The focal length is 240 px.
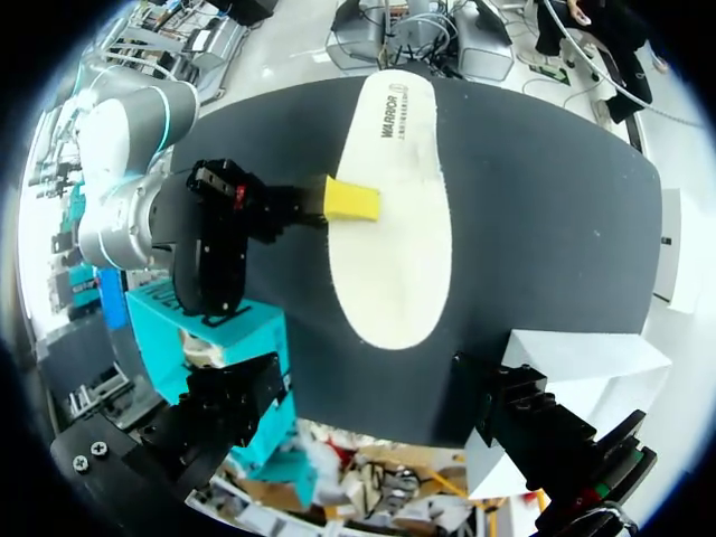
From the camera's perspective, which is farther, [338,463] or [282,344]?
[338,463]

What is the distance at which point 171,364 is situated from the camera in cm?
46.8

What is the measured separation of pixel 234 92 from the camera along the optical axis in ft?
3.508

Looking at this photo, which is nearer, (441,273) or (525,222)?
(441,273)

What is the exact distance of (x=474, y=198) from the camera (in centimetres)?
29.0

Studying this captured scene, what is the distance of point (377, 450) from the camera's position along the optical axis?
4.312ft

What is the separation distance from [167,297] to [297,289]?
11.57 inches

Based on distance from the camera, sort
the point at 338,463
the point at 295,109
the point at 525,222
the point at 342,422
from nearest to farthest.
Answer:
1. the point at 525,222
2. the point at 295,109
3. the point at 342,422
4. the point at 338,463

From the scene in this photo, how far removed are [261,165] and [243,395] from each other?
39.7 centimetres

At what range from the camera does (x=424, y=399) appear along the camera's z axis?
375 mm

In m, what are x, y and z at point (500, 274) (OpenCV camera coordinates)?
(0.196, -0.001, 0.303)

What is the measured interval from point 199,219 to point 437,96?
34.6 centimetres

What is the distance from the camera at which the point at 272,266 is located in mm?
388

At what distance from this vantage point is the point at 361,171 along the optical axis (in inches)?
6.22

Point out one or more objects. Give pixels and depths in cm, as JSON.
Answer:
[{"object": "insole", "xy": [392, 212], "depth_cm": 15.6}]

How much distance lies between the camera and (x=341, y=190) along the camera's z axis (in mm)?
141

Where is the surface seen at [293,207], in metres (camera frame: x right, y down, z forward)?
(-0.046, -0.044, 0.143)

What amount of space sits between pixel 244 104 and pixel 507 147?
48.1 cm
